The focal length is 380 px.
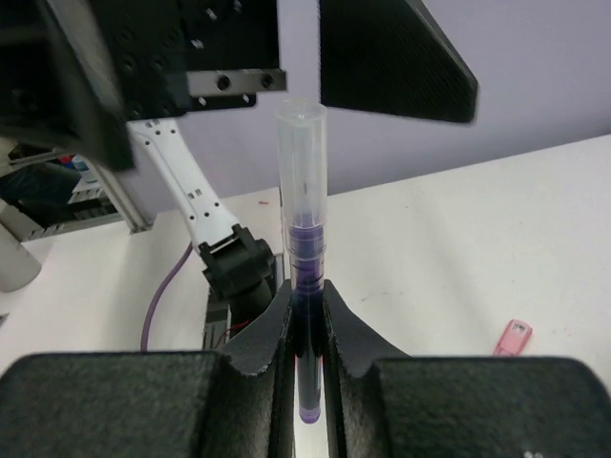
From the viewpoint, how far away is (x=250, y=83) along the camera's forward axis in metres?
0.158

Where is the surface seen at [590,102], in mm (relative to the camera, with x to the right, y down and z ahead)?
(536, -256, 717)

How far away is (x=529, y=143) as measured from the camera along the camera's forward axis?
2.502 ft

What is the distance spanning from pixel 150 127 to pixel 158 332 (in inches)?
12.04

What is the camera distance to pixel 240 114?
2.197 ft

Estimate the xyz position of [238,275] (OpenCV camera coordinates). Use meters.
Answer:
(-0.093, 0.050, 0.469)

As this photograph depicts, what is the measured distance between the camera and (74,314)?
0.634 meters

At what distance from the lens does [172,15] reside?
0.125m

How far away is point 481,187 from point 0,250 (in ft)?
2.871

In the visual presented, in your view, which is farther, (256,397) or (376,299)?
(376,299)

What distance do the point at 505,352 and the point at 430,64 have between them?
0.424m

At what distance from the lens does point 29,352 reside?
593 mm

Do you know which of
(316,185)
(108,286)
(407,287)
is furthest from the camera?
(108,286)

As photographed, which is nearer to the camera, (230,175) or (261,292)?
(261,292)

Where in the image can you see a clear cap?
(304, 191)

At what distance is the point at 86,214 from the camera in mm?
1025

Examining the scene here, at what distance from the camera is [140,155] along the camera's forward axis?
699 millimetres

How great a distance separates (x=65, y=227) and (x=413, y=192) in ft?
2.507
